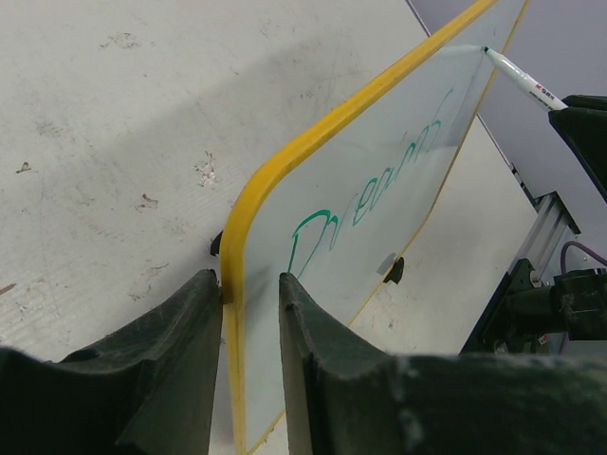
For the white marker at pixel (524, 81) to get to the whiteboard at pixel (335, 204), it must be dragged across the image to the left.
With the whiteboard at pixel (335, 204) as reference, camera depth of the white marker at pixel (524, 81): farther.
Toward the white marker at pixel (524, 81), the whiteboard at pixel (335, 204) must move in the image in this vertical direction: up.
